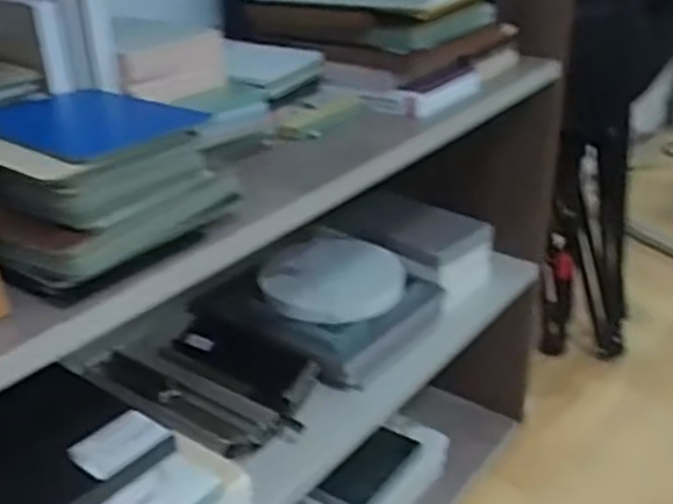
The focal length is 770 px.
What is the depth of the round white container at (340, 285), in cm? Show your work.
Opposite edges: (257, 279), (405, 279)
Real span ≈ 15.9 cm
Apparent span = 405 - 257 = 148 px
Distance from the camera = focal length · real span / apparent span = 770 · 15.9 / 148 = 82.7 cm
